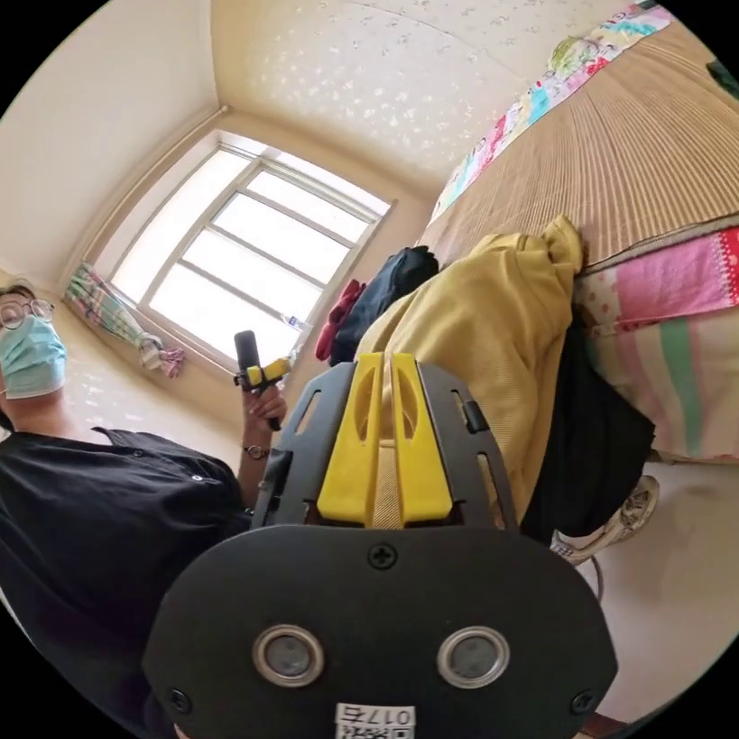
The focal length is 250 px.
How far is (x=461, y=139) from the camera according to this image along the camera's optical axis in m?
1.15

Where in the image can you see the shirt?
[490,326]

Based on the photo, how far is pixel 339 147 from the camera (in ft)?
5.26

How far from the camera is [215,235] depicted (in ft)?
5.37

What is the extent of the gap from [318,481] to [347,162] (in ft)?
7.71

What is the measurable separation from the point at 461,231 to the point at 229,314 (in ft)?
5.29

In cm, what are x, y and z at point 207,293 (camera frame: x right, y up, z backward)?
(-120.5, 54.6, -160.6)

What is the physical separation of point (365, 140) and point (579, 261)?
2102 mm

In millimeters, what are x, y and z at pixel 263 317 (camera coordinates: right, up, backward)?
(-761, 366, -1693)

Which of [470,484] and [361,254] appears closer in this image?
[470,484]

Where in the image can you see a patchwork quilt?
[715,371]

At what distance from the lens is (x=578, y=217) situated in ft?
0.69

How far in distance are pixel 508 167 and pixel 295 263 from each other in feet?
5.25

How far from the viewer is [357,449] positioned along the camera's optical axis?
7.5cm

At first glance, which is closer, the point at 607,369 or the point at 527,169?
the point at 607,369

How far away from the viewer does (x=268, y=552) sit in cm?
4.5

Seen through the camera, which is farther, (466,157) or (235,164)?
(235,164)

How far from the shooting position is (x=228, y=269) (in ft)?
5.42

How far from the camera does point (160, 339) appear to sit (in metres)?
1.29
